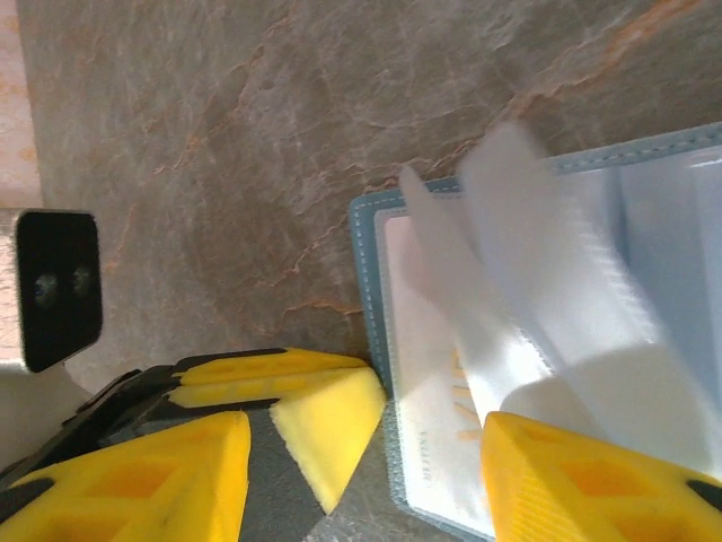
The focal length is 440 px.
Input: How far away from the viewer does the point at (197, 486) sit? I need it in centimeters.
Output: ~6.7 cm.
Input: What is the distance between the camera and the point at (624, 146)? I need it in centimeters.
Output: ~9.2 cm.
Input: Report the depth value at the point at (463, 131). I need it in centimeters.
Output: ~11.8 cm.
